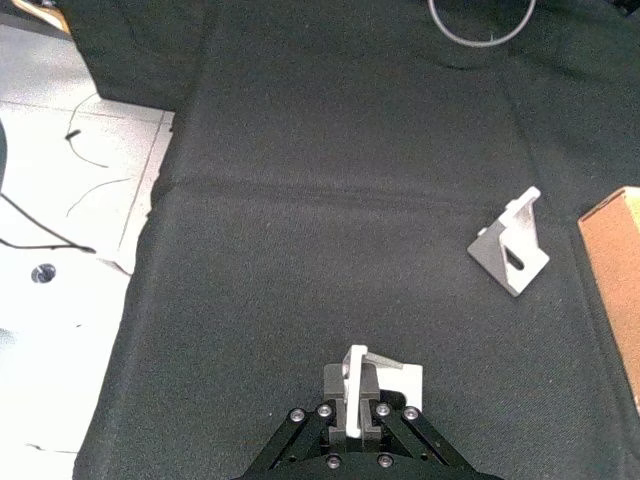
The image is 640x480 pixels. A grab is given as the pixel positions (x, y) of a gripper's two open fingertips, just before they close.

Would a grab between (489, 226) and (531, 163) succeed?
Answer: No

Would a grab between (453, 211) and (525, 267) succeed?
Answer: Yes

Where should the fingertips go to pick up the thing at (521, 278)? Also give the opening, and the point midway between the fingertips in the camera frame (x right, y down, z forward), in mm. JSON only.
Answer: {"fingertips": [[506, 186], [513, 314]], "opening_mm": 89, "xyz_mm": [116, 3, 240]}

